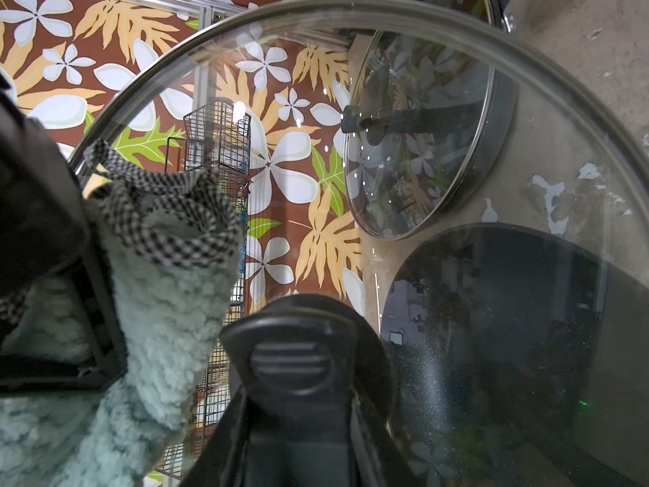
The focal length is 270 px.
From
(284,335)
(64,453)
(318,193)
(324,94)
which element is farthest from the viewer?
(324,94)

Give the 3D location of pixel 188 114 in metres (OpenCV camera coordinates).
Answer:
(-0.320, -0.283, 0.609)

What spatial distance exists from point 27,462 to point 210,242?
0.092 meters

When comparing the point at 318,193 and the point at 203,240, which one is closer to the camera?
the point at 203,240

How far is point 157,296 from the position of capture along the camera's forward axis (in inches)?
2.75

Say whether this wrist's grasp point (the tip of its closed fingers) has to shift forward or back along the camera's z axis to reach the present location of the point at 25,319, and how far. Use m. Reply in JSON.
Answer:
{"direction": "back", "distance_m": 0.019}

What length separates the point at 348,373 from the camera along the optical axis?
7.2 cm

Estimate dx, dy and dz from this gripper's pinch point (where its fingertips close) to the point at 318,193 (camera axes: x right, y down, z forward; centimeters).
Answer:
(-0.9, -16.8, 59.7)

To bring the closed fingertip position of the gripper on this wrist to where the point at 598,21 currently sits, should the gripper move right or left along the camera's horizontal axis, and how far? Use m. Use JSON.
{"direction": "right", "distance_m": 0.244}

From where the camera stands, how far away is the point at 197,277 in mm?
70

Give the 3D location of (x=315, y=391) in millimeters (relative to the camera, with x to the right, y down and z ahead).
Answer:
(-3, 37, 74)

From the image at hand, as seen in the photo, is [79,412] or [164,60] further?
[164,60]

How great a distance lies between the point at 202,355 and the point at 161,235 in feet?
0.135

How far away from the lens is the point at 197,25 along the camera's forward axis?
67.1 cm

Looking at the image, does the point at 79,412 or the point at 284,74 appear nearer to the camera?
the point at 79,412

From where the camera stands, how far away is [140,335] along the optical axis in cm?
8.1

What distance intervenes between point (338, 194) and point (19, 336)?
66.5cm

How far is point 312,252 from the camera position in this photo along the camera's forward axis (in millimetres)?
654

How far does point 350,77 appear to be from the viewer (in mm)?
803

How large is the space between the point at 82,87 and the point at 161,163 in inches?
8.97

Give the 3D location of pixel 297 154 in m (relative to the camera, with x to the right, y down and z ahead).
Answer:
(-0.073, -0.213, 0.694)

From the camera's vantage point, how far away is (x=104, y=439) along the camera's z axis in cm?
8.7

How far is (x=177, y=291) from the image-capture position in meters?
0.070

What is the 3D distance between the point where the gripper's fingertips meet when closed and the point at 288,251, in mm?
546

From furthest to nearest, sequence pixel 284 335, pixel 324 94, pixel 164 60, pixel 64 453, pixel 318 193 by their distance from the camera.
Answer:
pixel 324 94 > pixel 318 193 > pixel 164 60 > pixel 64 453 > pixel 284 335

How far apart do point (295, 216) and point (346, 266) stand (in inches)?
6.70

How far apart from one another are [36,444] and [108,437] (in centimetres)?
2.0
